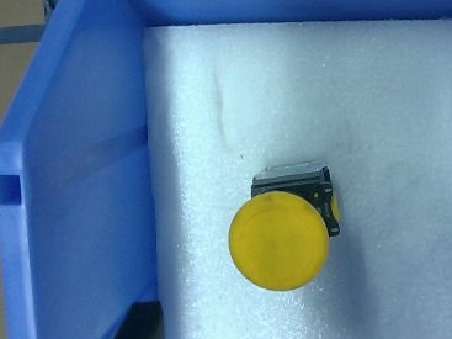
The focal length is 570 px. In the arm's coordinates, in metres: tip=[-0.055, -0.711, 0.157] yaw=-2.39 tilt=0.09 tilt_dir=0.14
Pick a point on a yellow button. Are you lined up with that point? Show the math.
Yellow button: at (278, 239)
Going straight down, the gripper lands at: (334, 252)
Gap right in the image ≈ -0.020 m
Gap up in the image ≈ 0.005 m
Image right, in the arm's axes = (cos(yaw), sin(yaw)) = (cos(-2.39), sin(-2.39)) = (-0.731, -0.683)
Image up, in the arm's axes = (-sin(yaw), cos(yaw)) = (0.683, -0.731)
Move = gap right × image right + gap up × image up = -0.020 × (-0.731, -0.683) + 0.005 × (0.683, -0.731) = (0.018, 0.010) m
Goal = tip + move = (-0.055, -0.711) + (0.018, 0.010) = (-0.037, -0.701) m
Distance to move = √(0.018² + 0.010²) = 0.021 m
Lined up (within 0.02 m)? 0.021 ≥ 0.02, so no
